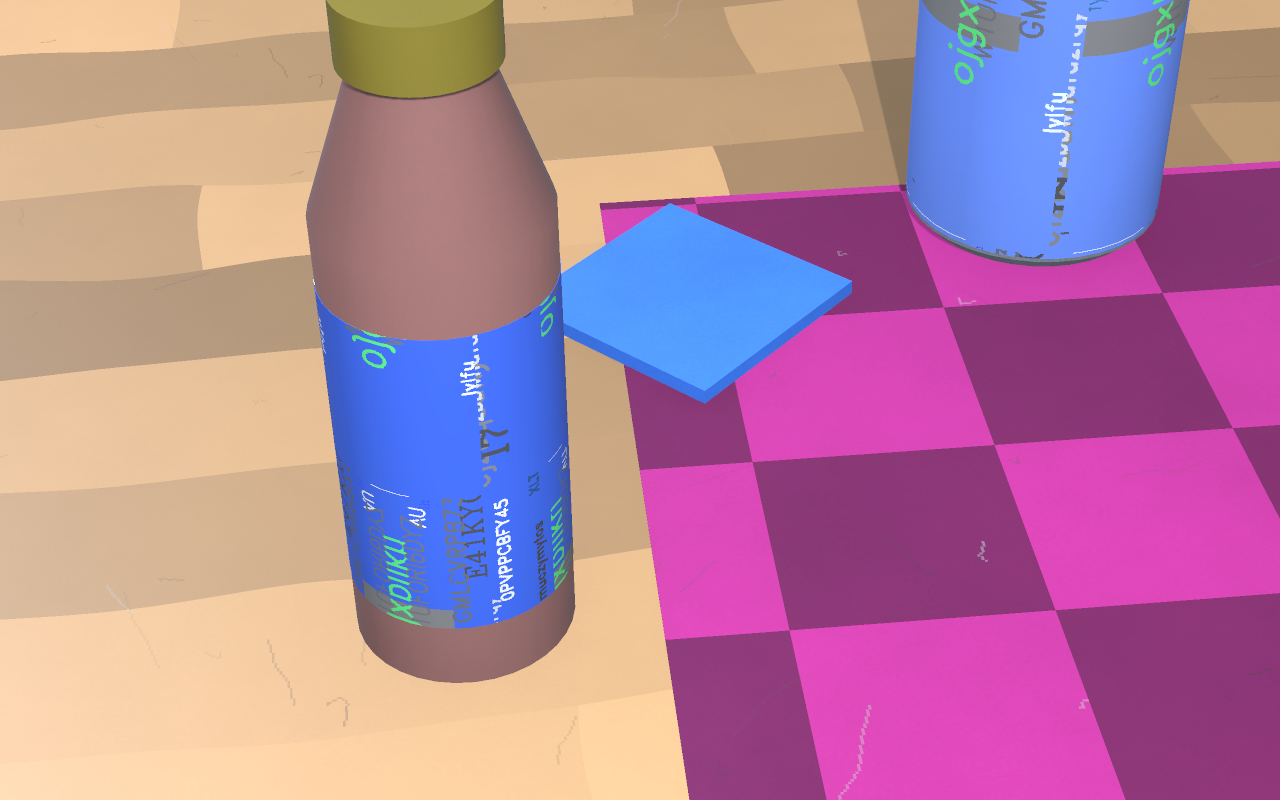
Could you estimate how far the bottle @ column 443, row 343 is from the camera (cm)? Just the number. 38
does the surface at column 607, row 275 sit closer to the lens than the surface at column 895, row 633 does
True or false? False
Calculate the distance from the surface at column 423, row 624 to the bottle @ column 443, row 343. [cm] Just the number. 7
Please identify which of the surface at column 746, row 278 and the surface at column 1189, row 556 is nearest the camera. surface at column 1189, row 556
The tile @ column 692, row 301 to the surface at column 895, row 633, how far (cm)? Just the number. 12
